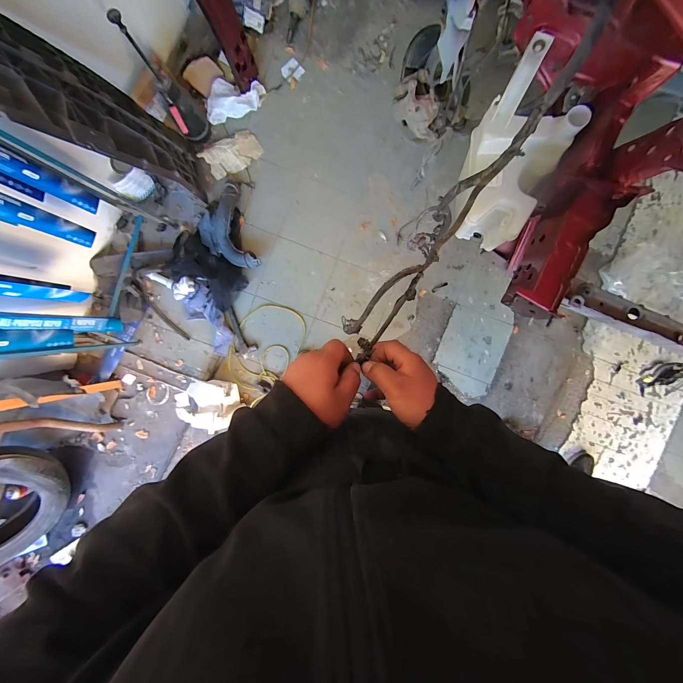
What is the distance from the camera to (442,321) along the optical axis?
54.71 inches

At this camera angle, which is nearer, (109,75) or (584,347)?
(109,75)

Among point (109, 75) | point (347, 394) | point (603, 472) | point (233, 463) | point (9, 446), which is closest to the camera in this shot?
point (233, 463)

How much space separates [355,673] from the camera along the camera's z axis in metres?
0.139

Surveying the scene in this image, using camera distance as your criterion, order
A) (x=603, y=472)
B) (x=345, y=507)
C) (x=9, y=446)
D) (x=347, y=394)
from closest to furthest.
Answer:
1. (x=345, y=507)
2. (x=347, y=394)
3. (x=9, y=446)
4. (x=603, y=472)

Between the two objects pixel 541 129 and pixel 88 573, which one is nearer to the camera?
pixel 88 573

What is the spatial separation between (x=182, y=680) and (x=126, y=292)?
5.073 ft

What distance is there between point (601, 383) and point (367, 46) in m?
1.906

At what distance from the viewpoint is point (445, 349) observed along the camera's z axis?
1.387 meters

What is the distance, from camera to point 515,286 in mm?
573

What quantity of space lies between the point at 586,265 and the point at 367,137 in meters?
1.191

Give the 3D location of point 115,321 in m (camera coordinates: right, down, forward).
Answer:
(-1.040, -0.093, 1.333)

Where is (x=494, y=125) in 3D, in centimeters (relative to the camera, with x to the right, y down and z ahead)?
(27.9, -39.5, 53.1)

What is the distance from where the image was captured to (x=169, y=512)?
26.1 cm

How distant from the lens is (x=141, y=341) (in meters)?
1.372

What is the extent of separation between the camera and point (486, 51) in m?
0.889

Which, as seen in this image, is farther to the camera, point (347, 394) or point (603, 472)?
point (603, 472)

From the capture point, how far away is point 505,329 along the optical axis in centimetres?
137.1

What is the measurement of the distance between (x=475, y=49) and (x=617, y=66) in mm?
651

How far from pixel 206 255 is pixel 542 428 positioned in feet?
5.908

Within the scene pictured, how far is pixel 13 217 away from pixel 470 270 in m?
1.593

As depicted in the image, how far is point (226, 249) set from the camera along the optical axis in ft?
4.277

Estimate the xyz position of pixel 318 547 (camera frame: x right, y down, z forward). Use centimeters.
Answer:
(-1.5, 13.6, 19.2)
